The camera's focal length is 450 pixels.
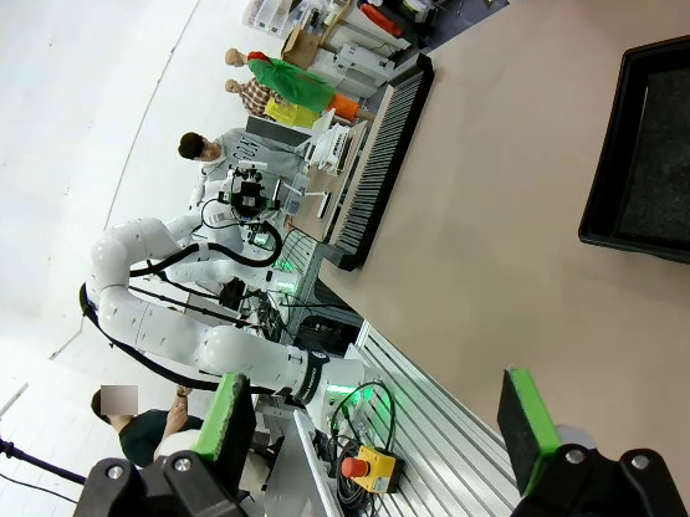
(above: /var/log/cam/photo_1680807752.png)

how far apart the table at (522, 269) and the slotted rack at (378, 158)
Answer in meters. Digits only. 0.59
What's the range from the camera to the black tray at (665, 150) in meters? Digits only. 0.28
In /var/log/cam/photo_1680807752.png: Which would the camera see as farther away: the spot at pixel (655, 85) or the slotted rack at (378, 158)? slotted rack at (378, 158)
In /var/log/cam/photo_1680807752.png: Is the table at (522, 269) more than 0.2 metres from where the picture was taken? yes
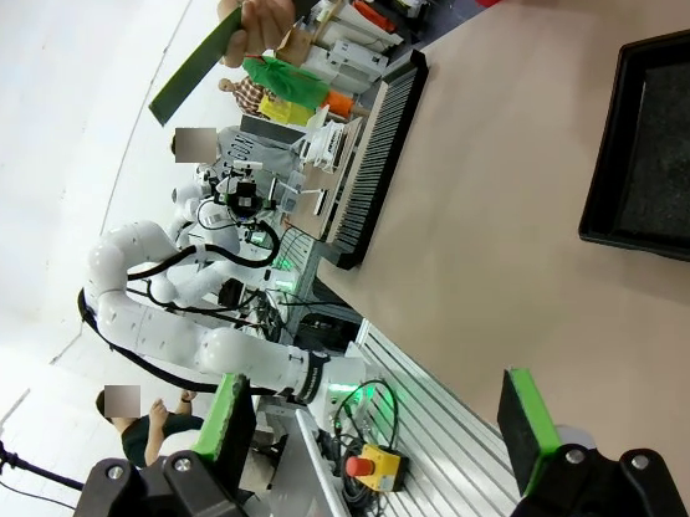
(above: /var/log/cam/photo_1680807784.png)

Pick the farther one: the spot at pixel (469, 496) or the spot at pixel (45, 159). spot at pixel (45, 159)
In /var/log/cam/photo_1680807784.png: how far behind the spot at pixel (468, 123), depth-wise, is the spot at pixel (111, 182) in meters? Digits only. 4.31
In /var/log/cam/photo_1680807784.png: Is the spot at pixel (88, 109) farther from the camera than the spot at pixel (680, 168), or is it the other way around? spot at pixel (88, 109)
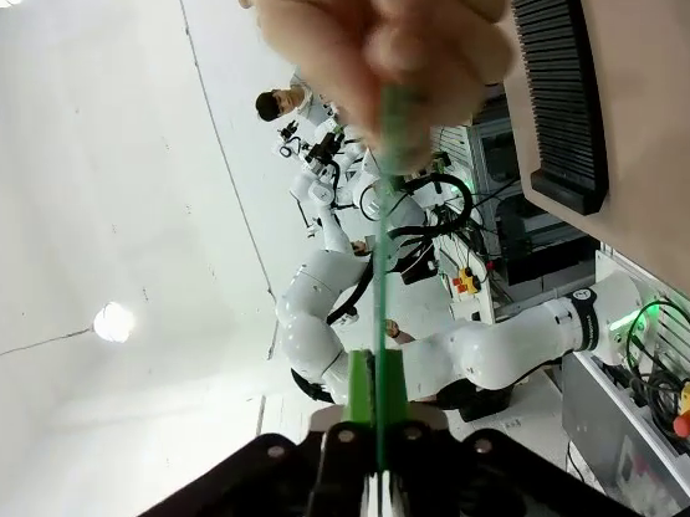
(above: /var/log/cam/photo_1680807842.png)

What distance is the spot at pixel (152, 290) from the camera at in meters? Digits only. 5.59
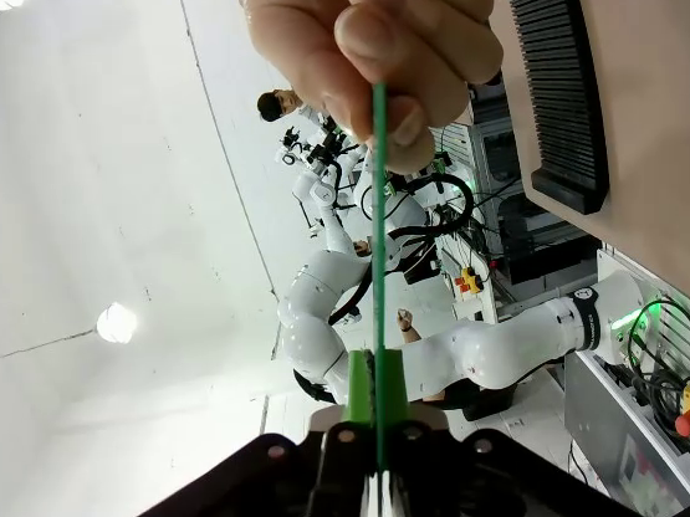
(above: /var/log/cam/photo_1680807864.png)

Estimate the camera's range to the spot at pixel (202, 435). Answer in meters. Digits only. 3.89
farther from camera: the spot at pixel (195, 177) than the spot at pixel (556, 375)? yes
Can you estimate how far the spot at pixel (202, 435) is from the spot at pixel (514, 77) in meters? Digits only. 4.09
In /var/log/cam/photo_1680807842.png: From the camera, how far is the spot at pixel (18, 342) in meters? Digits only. 4.56
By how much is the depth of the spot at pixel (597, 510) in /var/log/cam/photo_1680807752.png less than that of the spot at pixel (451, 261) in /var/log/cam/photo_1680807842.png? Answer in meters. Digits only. 2.44
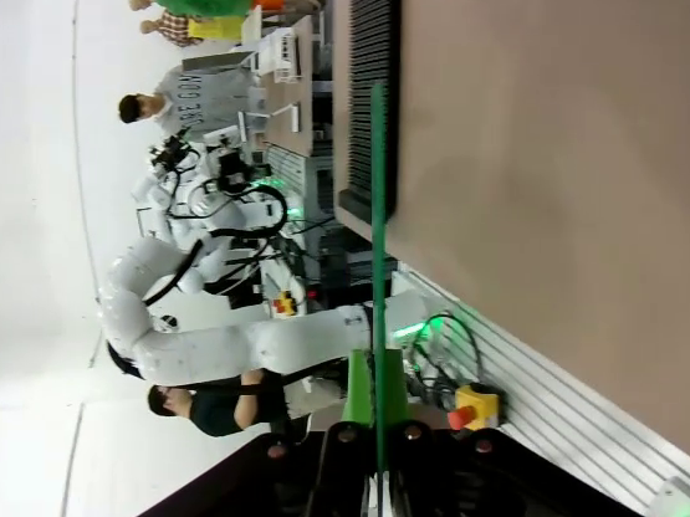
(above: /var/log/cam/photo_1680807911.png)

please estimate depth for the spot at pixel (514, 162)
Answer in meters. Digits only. 0.48
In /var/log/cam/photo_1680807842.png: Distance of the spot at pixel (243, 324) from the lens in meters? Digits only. 5.93
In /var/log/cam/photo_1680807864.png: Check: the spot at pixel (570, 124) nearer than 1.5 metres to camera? yes
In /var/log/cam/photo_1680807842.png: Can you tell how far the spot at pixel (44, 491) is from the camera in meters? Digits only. 3.35
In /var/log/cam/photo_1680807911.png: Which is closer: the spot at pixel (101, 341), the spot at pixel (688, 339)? spot at pixel (688, 339)
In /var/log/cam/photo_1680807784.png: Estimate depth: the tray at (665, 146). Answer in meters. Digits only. 0.28
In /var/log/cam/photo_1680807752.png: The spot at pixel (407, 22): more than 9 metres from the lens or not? no
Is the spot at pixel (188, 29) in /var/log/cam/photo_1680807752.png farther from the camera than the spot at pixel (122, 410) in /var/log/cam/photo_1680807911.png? yes
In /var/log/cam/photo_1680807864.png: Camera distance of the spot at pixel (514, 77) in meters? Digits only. 0.76
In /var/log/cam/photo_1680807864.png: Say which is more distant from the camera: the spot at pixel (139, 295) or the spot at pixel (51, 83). spot at pixel (139, 295)
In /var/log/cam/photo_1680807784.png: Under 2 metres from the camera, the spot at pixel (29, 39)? no
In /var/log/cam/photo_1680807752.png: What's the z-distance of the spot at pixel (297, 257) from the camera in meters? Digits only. 2.41
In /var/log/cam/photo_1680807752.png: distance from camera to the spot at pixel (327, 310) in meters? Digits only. 2.15
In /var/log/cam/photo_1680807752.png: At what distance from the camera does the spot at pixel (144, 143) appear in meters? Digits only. 5.01
